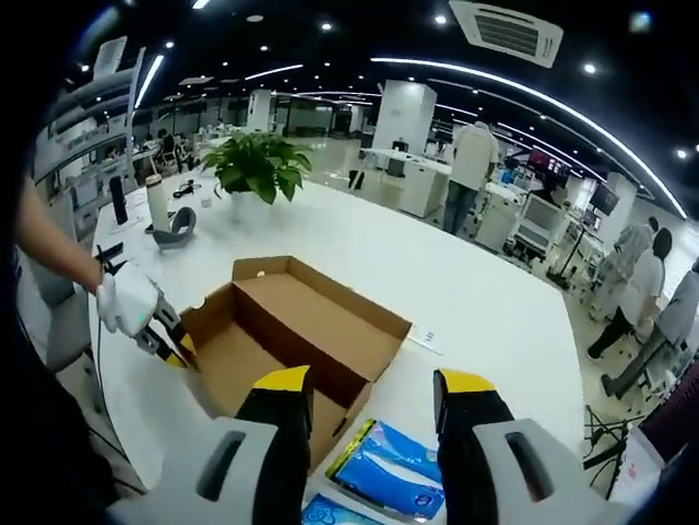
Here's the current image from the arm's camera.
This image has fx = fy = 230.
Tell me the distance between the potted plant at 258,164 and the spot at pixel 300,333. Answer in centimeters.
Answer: ~52 cm
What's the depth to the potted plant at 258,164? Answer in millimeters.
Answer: ~567 mm
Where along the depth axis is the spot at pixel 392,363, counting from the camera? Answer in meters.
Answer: ~0.39 m
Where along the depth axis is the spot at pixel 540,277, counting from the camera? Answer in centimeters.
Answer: ~249 cm
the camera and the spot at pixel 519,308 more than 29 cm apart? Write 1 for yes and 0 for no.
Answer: 1
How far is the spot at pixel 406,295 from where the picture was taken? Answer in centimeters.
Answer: ~56 cm
